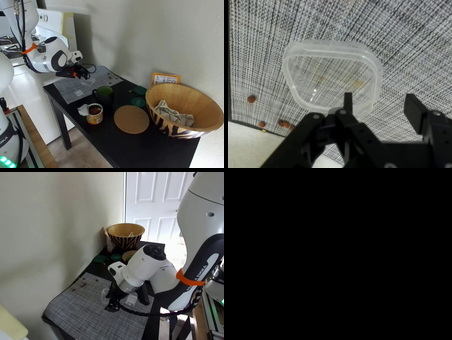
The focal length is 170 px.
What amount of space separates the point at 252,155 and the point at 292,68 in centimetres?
28.2

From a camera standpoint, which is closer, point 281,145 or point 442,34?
point 281,145

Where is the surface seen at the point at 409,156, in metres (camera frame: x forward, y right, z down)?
(0.084, 0.034, 0.036)

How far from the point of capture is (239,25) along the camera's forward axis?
0.171m

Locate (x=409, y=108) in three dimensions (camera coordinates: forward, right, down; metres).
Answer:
(0.151, 0.062, 0.022)

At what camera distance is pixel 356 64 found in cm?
18.1

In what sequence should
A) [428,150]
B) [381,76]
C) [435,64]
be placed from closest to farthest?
[428,150] → [435,64] → [381,76]

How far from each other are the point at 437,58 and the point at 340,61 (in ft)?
0.308

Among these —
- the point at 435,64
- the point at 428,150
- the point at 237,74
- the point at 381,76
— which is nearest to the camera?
the point at 428,150

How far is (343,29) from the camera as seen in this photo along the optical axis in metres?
0.153

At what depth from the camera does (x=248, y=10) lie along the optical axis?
157 millimetres

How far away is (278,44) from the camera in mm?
180

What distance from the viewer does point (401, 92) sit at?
0.660ft

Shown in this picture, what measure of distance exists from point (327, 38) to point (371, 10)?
0.160ft

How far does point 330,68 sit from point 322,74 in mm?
15

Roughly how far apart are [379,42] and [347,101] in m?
0.062

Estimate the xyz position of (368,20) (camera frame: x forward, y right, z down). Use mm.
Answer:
(142, 24, -53)

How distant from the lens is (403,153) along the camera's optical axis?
0.086 m

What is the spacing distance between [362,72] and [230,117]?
0.293m

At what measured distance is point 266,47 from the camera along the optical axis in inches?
7.31

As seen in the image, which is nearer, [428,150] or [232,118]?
[428,150]

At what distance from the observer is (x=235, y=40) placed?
0.187 meters
